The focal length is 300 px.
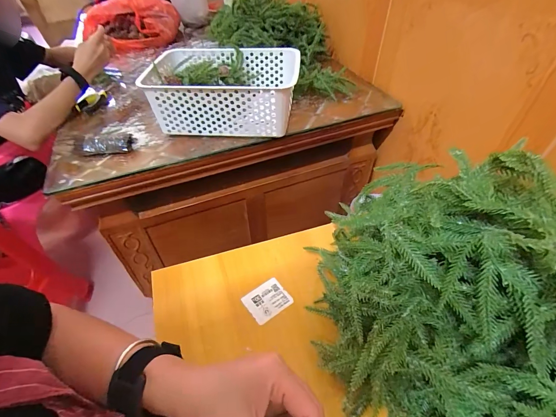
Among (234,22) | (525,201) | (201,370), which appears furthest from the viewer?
(234,22)

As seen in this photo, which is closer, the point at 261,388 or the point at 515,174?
the point at 261,388

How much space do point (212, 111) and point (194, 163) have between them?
0.362 ft

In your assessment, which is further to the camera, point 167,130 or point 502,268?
point 167,130

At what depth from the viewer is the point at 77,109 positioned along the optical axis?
29.39 inches

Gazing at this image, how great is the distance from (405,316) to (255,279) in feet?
0.71

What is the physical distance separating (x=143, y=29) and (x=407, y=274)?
128.6 cm

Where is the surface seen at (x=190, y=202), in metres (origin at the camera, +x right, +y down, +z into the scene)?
(-0.211, -0.014, 0.709)

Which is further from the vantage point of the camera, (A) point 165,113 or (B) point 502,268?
(A) point 165,113

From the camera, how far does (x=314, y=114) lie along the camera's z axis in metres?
0.72

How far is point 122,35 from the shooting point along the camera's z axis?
121.0cm

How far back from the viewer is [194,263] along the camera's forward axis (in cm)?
44.8

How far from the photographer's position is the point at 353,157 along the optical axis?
0.85 m

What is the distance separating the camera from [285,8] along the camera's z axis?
0.93 metres

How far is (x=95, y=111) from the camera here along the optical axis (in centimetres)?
77.7

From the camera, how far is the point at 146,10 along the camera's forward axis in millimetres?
1148

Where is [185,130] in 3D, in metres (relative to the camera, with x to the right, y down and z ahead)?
(-0.201, -0.168, 0.642)

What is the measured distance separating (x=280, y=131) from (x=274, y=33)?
448mm

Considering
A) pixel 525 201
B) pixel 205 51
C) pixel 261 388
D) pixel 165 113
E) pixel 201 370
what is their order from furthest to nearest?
pixel 205 51 → pixel 165 113 → pixel 525 201 → pixel 201 370 → pixel 261 388

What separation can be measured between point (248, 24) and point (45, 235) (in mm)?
1213

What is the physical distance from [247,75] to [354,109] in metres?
0.27

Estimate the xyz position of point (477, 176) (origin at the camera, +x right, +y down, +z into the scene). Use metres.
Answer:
(0.183, -0.029, 0.282)

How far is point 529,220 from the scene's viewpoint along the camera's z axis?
22.8 cm
